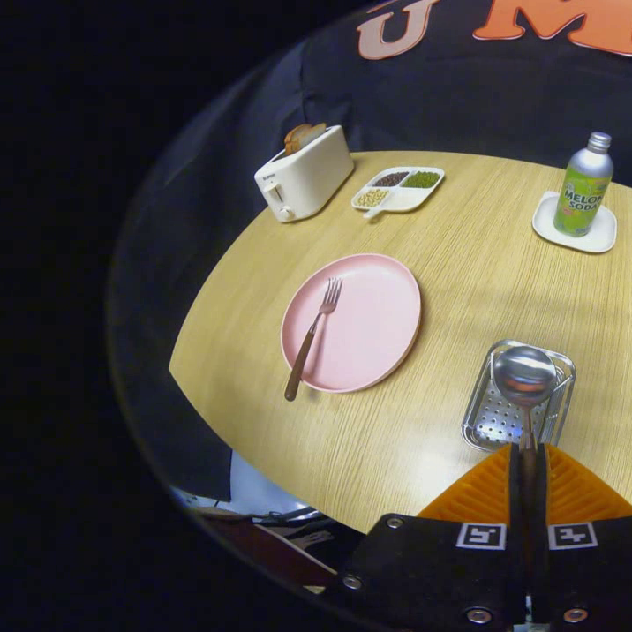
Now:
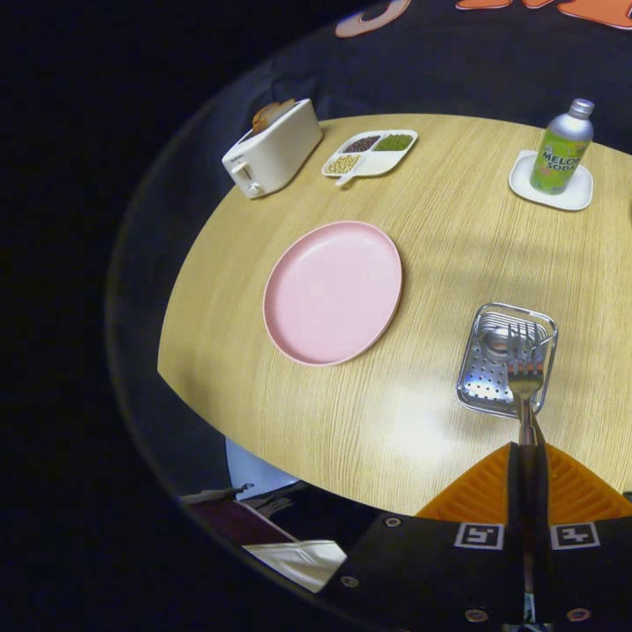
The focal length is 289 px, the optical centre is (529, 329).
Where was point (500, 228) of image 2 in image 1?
[523, 270]
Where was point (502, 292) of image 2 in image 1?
[523, 333]
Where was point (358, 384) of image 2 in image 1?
[367, 414]
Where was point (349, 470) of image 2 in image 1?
[347, 497]
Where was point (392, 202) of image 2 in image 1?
[417, 239]
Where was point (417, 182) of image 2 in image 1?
[443, 221]
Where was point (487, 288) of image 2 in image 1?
[507, 328]
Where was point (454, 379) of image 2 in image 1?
[465, 418]
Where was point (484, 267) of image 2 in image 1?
[505, 306]
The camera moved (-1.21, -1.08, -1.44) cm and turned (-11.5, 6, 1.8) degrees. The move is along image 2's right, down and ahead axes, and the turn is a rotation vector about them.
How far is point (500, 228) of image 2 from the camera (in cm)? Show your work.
Match in image 1: (523, 270)
Lens distortion: too large to triangulate
Estimated depth: about 37.6 cm
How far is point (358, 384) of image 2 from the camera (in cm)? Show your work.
Match in image 1: (367, 414)
Lens distortion: too large to triangulate
Estimated depth: about 28.6 cm
